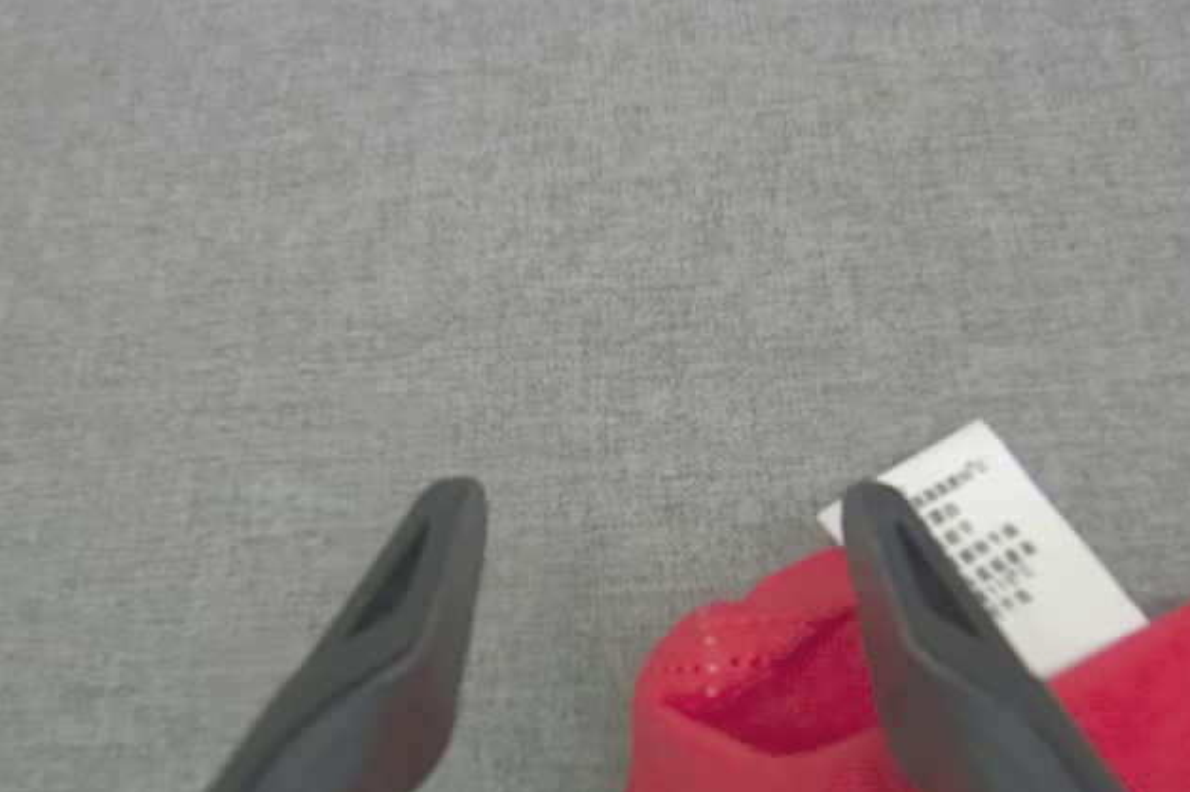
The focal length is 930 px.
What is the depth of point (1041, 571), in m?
0.114
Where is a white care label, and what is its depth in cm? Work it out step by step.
Location: (1020, 548)
Opposite edges: (931, 446), (1095, 651)
Apparent size = √((1095 - 931)² + (651 - 446)²) = 263 px
True size ≈ 3.2 cm
Distance = focal length × true size / apparent size = 930 × 3.2 / 263 = 11.3 cm
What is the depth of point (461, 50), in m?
0.177
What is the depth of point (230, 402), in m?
0.148
